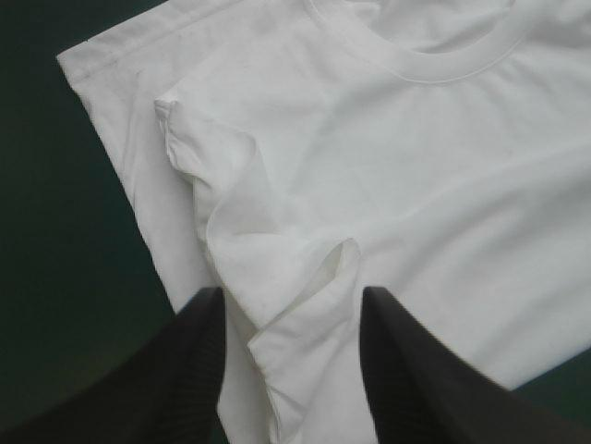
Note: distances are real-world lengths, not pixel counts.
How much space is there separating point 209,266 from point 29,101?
176 mm

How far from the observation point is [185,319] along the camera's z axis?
0.097 metres

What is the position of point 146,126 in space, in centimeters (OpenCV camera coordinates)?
(-10.0, -5.0, 31.5)

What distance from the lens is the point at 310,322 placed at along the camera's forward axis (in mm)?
264

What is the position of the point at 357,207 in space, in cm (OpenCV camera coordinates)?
(4.4, 0.6, 30.3)

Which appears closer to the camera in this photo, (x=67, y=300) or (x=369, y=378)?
(x=369, y=378)

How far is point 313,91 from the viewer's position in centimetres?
31.6

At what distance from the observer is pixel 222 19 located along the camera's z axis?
329mm

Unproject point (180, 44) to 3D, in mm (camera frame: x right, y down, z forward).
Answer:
(-79, -110, 327)

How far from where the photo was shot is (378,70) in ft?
1.042

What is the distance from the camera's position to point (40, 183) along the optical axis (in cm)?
31.5

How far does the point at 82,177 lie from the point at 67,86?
0.219 feet

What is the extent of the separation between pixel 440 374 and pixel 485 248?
24.4 cm

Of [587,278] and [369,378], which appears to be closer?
[369,378]

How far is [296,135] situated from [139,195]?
11.3cm

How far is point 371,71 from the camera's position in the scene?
12.50 inches

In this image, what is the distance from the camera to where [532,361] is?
0.293 meters

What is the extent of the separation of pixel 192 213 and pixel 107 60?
0.128 m

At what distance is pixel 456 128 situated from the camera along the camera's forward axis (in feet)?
1.026

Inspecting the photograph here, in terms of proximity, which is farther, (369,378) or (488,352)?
(488,352)

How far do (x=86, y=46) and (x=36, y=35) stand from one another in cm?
3.7
